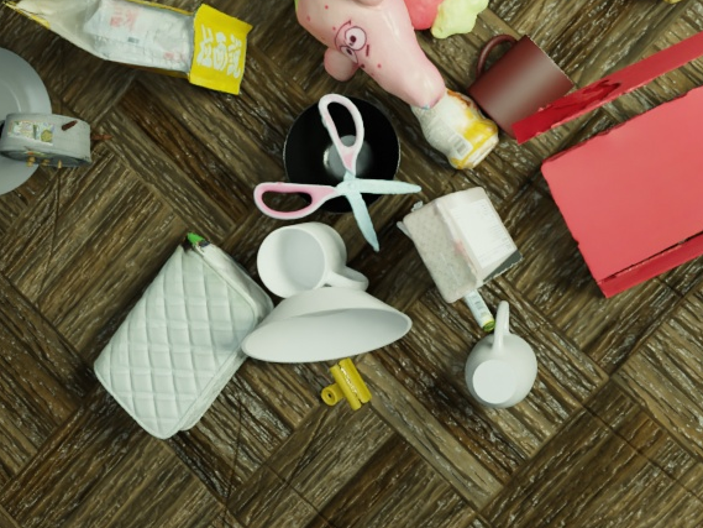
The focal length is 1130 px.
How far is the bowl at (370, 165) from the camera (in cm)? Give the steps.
Edge pixels: (282, 154), (400, 154)
Actual size ~ 12.6 cm
Size in the image = 400 - 282 = 118 px
Distance from the camera = focal length * actual size / size in the image = 1130 * 12.6 / 118 = 120.7 cm
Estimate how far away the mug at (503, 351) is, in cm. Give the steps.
Edge pixels: (502, 300), (502, 408)
Actual size ~ 10.9 cm
Size in the image = 408 - 300 = 108 px
Distance from the camera = focal length * actual size / size in the image = 1130 * 10.9 / 108 = 114.0 cm
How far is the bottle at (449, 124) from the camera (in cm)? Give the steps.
Edge pixels: (413, 106), (473, 168)
Actual size ~ 8.9 cm
Size in the image = sqrt((473 - 413)**2 + (168 - 106)**2) = 86 px
Distance from the camera = focal length * actual size / size in the image = 1130 * 8.9 / 86 = 116.9 cm
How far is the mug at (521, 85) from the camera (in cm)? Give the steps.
Edge pixels: (490, 39), (549, 105)
Actual size ~ 9.1 cm
Size in the image = sqrt((549 - 490)**2 + (105 - 39)**2) = 89 px
Distance from the camera = focal length * actual size / size in the image = 1130 * 9.1 / 89 = 115.5 cm
